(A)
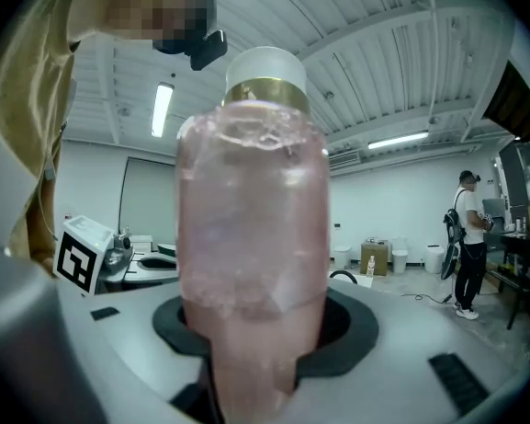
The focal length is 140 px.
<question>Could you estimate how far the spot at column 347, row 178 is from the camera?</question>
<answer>about 346 centimeters</answer>
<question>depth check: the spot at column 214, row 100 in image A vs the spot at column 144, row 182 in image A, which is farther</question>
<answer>the spot at column 144, row 182 in image A</answer>
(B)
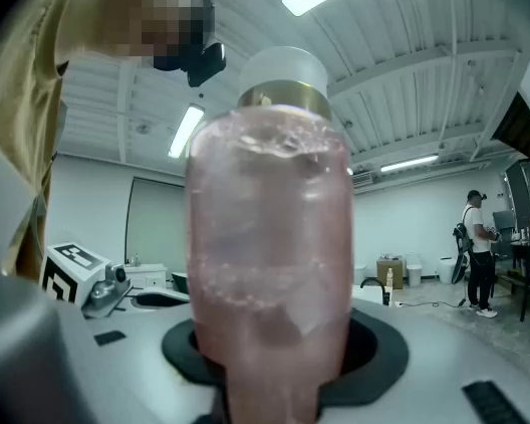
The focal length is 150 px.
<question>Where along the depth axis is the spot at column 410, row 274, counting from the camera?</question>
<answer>about 224 centimeters</answer>
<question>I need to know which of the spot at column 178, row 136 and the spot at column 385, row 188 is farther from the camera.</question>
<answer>the spot at column 385, row 188</answer>
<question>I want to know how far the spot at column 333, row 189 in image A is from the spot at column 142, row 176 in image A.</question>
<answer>about 505 centimeters</answer>
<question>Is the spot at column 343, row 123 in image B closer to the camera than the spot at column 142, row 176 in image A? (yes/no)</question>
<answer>yes</answer>
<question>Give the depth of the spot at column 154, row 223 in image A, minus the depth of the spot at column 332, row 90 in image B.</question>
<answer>152 centimeters</answer>
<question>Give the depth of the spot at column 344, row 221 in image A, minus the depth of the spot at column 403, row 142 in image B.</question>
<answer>158 centimeters</answer>
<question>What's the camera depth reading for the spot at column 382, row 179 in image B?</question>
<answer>about 326 centimeters</answer>
